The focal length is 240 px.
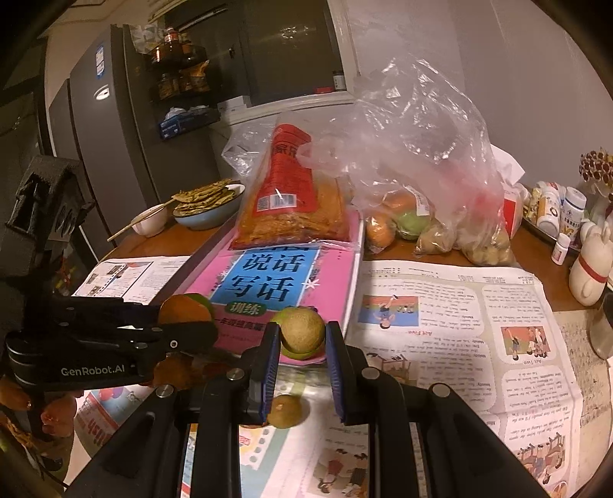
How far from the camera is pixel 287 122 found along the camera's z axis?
0.343 meters

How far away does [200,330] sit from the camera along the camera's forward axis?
13.9 centimetres

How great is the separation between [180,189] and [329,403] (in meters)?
1.197

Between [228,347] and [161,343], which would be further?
[228,347]

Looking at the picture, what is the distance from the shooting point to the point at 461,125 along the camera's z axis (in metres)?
0.184

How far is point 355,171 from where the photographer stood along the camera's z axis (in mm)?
285

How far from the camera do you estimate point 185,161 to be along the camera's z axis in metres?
1.038

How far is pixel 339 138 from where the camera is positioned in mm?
293

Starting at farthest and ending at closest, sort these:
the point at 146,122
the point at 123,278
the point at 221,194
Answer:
the point at 146,122 > the point at 221,194 > the point at 123,278

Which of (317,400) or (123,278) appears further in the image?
(123,278)

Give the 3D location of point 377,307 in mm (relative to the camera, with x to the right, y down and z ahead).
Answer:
(77, 41, 236)

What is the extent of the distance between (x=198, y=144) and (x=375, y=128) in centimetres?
123.9

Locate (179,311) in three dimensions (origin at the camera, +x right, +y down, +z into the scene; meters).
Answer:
(-0.088, 0.030, 0.147)

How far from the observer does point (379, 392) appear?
0.066 metres

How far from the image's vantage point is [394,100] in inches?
9.02

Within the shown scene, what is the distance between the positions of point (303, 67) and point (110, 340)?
146.9cm

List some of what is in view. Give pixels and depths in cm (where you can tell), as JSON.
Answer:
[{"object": "small tan round fruit", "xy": [303, 330], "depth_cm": 13.4}, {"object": "small brownish fruit", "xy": [286, 411], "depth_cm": 14.2}, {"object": "white figurine", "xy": [592, 264]}]

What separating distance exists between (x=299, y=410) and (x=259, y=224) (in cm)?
25.6
